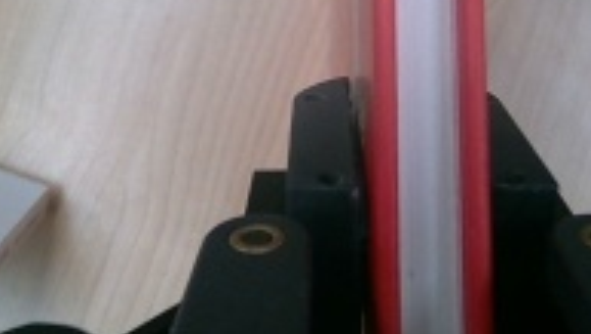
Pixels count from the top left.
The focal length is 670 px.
Could you work out the distance between the spot at column 561, row 78 and the spot at column 75, row 53?
1) 43.3 centimeters
2) 23.2 centimeters
3) 81.0 centimeters
=> 2
Checking: how far is the spot at column 271, row 44 from my camera right now?
1) 16.3 centimeters
2) 30.9 centimeters
3) 8.6 centimeters
=> 2
Estimate how far from the lens the spot at column 561, row 78 is.
1) 18.1 centimeters
2) 31.9 centimeters
=> 2
depth of the spot at column 424, row 188
1) 7.2 centimeters
2) 15.2 centimeters
=> 1
Determine whether the spot at column 283, row 81 is located at a distance greater than 18 centimeters from the camera.
1) No
2) Yes
=> 2
Please report the distance between the lens and the spot at column 240, row 142.
1) 57.1 centimeters
2) 30.7 centimeters
=> 2
